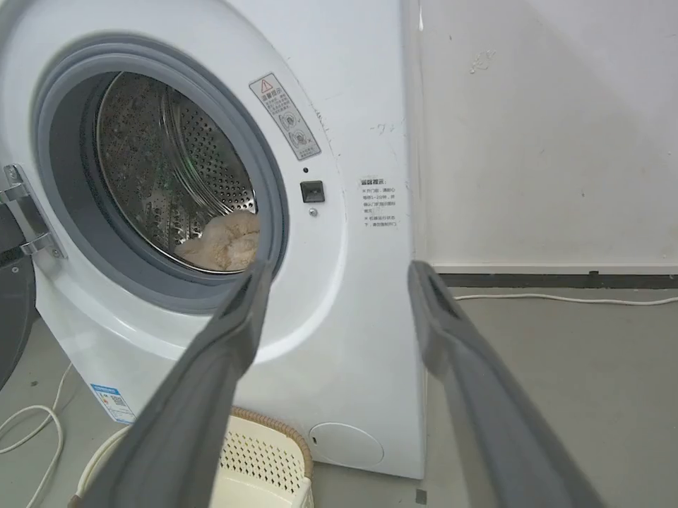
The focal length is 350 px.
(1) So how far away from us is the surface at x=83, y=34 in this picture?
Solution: About 32.1 cm
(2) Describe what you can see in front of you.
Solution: A white front-loading washing machine stands on a grey floor with its door open, and a pale, fluffy-looking item is inside the drum. A cream basket with a tan rim sits in front of it, partly hidden by one of my dark gripper fingers. To the right are a plain white wall and a thin white cable on the floor.
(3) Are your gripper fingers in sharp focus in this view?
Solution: No, the gripper fingers look blurry.
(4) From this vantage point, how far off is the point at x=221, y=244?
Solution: About 60.4 cm
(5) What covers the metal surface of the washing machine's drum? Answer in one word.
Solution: Holes
